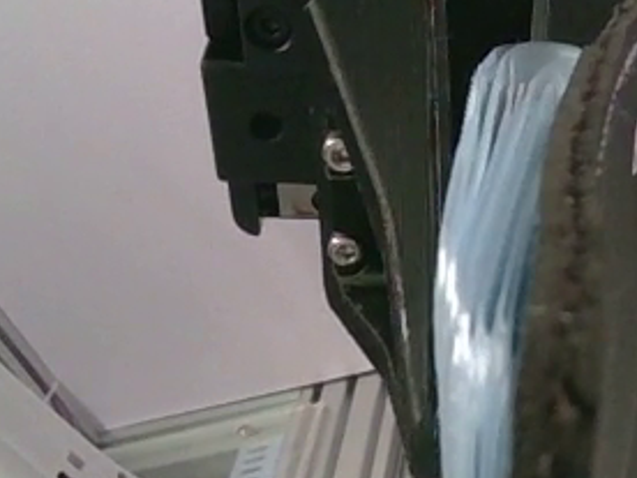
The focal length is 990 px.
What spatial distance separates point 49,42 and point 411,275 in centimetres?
58.4

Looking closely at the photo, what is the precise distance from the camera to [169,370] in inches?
32.26

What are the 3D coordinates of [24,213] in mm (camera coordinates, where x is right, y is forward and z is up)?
(-204, 762, 15)

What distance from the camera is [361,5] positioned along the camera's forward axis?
0.540ft

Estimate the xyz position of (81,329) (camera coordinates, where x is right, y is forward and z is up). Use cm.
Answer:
(-17.9, 81.3, -7.3)

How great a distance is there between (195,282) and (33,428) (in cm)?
34.1

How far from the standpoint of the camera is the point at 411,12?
164 millimetres

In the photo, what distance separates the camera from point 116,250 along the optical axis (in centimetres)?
76.5

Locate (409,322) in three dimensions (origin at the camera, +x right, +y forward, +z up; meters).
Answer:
(0.013, 0.142, -0.012)

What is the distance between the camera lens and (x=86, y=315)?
0.80 meters

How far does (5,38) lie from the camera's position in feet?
2.27

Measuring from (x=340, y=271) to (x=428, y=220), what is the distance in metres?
0.05

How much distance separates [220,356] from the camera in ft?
2.63

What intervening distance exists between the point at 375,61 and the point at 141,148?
0.57m

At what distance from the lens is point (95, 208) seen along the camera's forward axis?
748mm

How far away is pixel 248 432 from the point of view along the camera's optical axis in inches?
30.72
